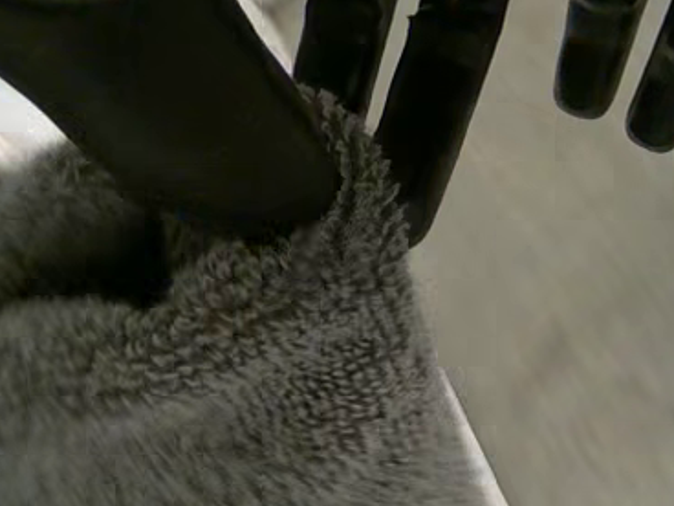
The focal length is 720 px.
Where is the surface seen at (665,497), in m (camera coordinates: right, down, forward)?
(0.258, 0.192, 0.541)

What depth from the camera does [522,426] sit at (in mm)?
616

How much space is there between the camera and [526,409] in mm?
618

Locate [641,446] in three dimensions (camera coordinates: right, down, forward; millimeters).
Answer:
(245, 155, 559)

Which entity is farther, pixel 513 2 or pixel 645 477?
pixel 513 2

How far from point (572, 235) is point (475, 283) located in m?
0.099

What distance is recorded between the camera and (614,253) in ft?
1.988

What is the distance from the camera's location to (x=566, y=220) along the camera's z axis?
2.087ft

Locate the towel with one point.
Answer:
[251,365]

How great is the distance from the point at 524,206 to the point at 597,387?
17.7 centimetres

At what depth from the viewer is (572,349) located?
0.608 m

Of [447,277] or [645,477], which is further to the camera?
[447,277]

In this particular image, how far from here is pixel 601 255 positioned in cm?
61.1

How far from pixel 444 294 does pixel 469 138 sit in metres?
0.155

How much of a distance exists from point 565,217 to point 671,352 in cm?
14.9

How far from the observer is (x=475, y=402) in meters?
0.646

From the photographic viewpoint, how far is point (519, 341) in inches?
25.01
